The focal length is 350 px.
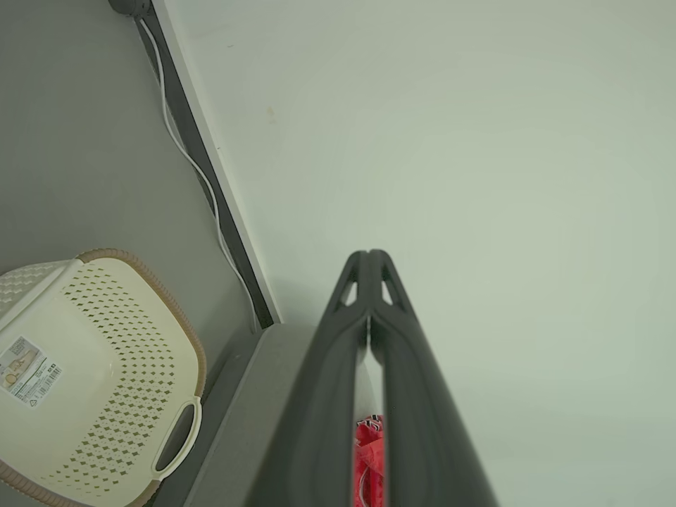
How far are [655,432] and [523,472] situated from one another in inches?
17.73

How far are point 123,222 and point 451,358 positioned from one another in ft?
2.481

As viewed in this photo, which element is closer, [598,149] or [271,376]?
[598,149]

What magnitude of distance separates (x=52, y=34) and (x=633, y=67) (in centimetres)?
74.3

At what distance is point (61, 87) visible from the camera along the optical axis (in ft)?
1.388

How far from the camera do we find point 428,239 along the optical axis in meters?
0.666

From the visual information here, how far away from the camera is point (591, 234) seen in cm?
58.7

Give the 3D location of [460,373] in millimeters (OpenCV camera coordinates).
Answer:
(316, 311, 886)

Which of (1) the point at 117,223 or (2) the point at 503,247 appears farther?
(2) the point at 503,247

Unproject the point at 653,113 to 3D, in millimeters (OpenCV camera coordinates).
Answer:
(452, -200, 452)

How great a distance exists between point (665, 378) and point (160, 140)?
3.832ft

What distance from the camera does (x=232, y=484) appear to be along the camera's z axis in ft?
1.675

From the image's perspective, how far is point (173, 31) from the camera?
1.703 feet

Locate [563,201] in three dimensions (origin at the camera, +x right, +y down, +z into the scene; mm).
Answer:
(382, -88, 560)

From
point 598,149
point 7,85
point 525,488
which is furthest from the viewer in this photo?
point 525,488

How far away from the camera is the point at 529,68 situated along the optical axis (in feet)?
1.496

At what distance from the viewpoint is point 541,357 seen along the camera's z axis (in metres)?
0.788

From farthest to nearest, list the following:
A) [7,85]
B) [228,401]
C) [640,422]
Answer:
[640,422] → [228,401] → [7,85]

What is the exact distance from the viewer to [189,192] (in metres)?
0.648

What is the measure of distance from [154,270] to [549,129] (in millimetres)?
660

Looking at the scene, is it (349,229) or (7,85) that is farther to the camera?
(349,229)

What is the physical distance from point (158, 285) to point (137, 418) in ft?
0.639

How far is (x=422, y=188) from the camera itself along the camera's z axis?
602mm
